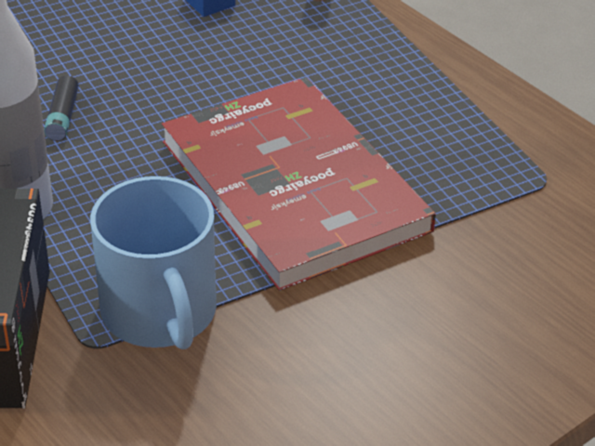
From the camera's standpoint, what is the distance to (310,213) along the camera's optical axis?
1104mm

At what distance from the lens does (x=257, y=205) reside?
1.109 meters

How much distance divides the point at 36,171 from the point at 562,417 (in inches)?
16.47

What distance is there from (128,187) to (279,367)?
6.39 inches

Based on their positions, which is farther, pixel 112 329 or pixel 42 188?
pixel 42 188

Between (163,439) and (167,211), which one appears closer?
(163,439)

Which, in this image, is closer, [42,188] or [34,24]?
[42,188]

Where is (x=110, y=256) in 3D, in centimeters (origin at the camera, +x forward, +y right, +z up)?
(98.1, -12.4, -2.2)

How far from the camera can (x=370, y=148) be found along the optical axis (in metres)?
1.162

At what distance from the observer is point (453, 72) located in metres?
1.275

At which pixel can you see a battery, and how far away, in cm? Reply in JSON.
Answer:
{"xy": [61, 108], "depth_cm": 119.7}

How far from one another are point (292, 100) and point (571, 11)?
1844 millimetres

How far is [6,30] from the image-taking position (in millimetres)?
1016

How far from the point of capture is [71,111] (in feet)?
3.954

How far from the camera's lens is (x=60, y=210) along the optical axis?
1131mm

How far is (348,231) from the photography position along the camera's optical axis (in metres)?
1.089

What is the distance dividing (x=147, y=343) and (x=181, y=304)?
7.4 cm

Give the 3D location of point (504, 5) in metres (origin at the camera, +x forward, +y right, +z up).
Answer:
(2.953, 0.412, 0.434)

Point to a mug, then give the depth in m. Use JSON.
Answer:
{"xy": [161, 282], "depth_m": 0.985}
